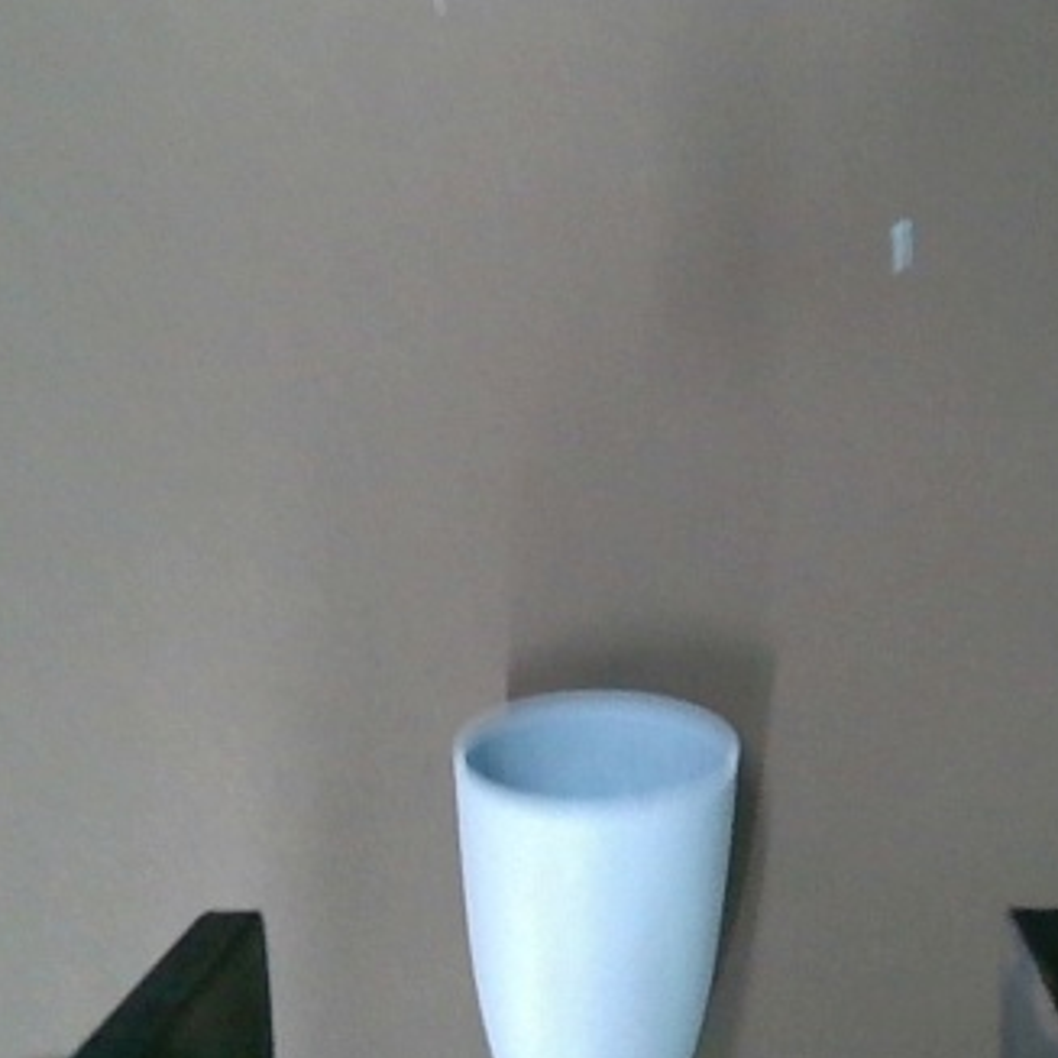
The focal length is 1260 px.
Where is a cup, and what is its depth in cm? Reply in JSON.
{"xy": [596, 926], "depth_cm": 34.0}
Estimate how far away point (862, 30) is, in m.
0.373
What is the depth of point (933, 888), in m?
0.396
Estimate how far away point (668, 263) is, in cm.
37.3
